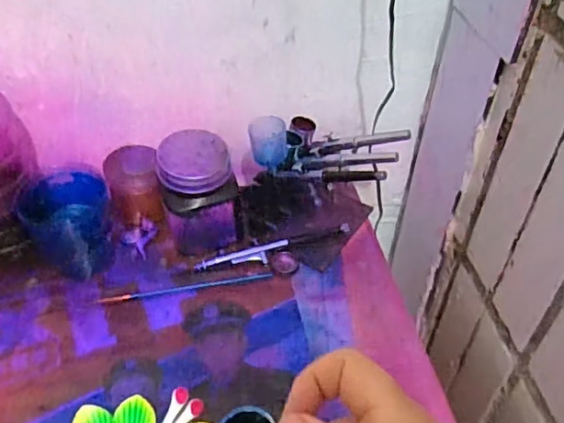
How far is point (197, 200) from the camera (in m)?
0.497
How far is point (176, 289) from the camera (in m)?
0.515
